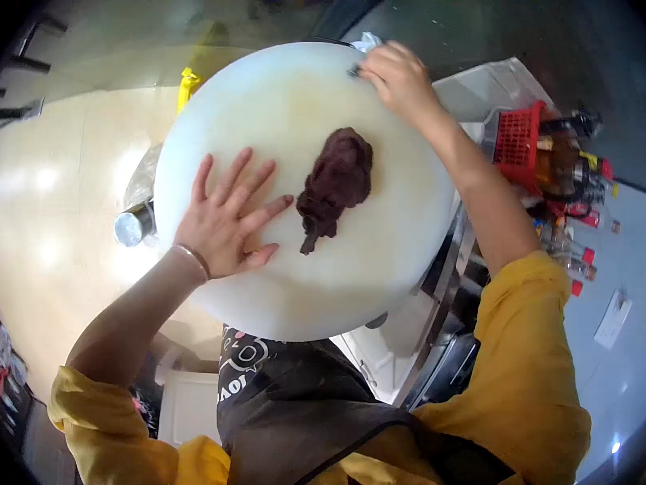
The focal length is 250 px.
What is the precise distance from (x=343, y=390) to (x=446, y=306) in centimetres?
32.1

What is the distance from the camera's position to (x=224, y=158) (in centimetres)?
24.6

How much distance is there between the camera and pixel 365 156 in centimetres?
25.6

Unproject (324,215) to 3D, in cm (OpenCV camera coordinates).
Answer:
(0.1, -3.0, 27.6)

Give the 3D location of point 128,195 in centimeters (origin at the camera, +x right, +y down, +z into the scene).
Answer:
(-36.8, -9.0, 35.4)

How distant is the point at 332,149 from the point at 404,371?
660mm

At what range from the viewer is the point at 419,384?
57.5cm

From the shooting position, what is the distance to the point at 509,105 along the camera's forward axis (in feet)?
1.133

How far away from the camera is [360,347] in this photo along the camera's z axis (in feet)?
2.895

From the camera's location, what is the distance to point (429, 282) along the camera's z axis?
594mm

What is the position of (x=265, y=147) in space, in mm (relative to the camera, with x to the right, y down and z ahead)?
(-65, -104, 256)

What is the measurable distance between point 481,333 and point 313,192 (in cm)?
23.5

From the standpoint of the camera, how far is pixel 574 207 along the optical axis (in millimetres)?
384

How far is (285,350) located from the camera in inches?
18.32

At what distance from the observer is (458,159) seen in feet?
0.751
